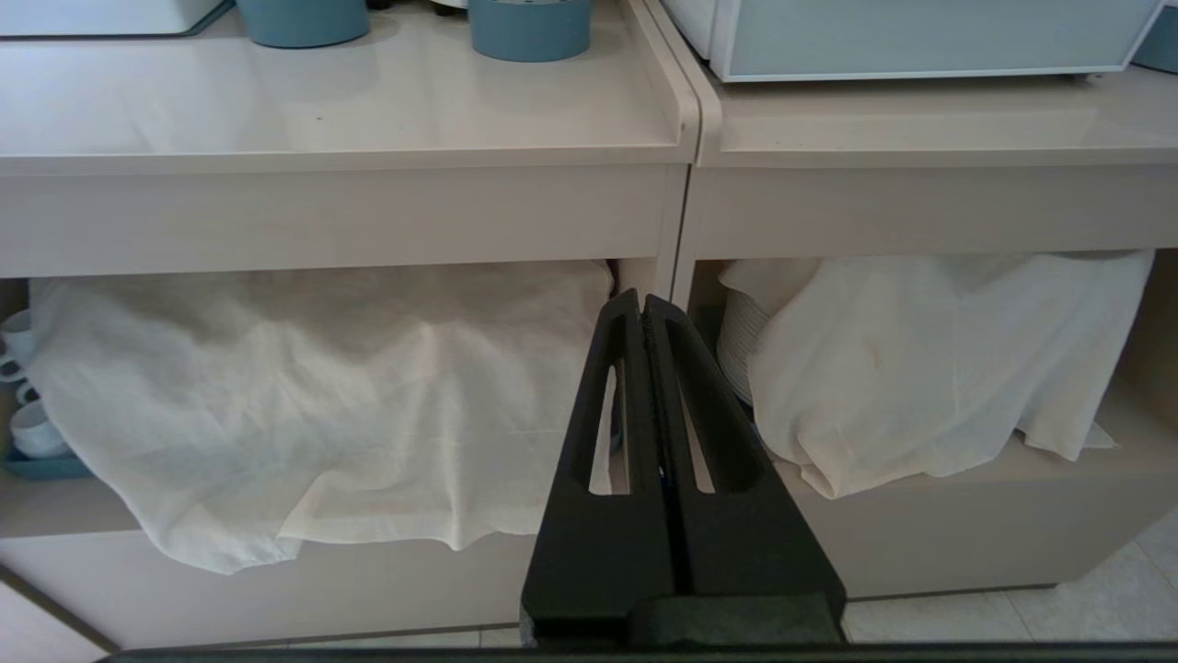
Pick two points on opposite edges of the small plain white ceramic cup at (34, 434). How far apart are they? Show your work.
Actual size ≈ 7.1 cm
Edge pixels: (19, 410), (49, 457)
Size in pixels = √((49 - 19)² + (457 - 410)²) = 56 px
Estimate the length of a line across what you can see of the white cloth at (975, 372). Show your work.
Actual size ≈ 46.4 cm
Edge pixels: (750, 380), (1113, 368)
Size in pixels = √((1113 - 750)² + (380 - 368)²) = 363 px
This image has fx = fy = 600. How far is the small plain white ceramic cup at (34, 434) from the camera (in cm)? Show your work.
Depth = focal length · actual size / size in pixels = 600 · 7.1 / 56 = 76.1 cm
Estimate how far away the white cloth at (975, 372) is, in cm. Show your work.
Depth = focal length · actual size / size in pixels = 600 · 46.4 / 363 = 76.7 cm
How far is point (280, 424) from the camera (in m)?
0.727
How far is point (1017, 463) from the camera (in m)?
0.841
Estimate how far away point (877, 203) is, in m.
0.482
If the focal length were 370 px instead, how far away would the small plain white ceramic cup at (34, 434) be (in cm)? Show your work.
Depth = focal length · actual size / size in pixels = 370 · 7.1 / 56 = 46.9 cm
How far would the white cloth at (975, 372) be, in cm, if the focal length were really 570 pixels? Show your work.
Depth = focal length · actual size / size in pixels = 570 · 46.4 / 363 = 72.9 cm
